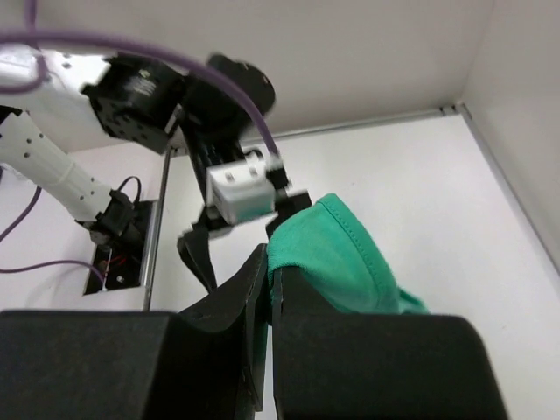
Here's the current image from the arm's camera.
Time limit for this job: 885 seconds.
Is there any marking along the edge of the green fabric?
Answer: Yes, a line like a stitched hem runs along its edge.
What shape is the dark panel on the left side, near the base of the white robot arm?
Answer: It looks roughly rectangular.
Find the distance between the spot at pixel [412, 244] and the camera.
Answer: Roughly 25.2in
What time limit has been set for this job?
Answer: 885 seconds
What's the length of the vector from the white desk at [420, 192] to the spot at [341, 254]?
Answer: Roughly 24.6in
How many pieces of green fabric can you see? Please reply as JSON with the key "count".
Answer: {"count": 1}
